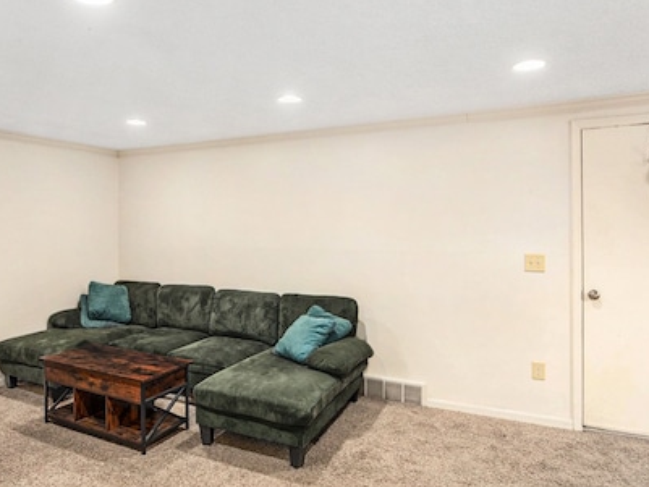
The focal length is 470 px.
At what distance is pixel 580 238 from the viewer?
3536mm

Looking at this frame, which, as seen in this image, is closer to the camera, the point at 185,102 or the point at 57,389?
the point at 185,102

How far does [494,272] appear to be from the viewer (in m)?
3.76

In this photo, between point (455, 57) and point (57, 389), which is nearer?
point (455, 57)

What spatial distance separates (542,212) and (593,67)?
1177mm

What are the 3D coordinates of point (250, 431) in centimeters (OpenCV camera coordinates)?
(-48, 116, 292)

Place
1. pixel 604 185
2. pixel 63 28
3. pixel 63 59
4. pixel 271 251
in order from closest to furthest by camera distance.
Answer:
pixel 63 28, pixel 63 59, pixel 604 185, pixel 271 251

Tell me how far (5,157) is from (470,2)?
410 cm

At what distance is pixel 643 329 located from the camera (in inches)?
136

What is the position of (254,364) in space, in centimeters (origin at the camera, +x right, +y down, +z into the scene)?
(-52, 87, 338)

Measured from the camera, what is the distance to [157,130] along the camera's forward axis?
4.04 metres

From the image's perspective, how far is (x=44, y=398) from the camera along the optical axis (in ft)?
11.4

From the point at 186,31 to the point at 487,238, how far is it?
2721mm

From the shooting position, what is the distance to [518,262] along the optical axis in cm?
370

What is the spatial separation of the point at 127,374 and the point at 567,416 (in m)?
3.08

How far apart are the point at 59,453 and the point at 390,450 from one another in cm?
211

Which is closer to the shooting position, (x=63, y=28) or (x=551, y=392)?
(x=63, y=28)

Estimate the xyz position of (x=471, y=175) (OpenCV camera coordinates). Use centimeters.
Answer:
(111, -53, 378)

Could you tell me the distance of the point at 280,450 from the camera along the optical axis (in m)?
3.05

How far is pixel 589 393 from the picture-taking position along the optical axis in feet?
11.7

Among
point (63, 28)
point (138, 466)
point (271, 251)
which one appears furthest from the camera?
point (271, 251)

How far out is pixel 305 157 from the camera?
431cm

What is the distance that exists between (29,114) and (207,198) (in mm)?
1855
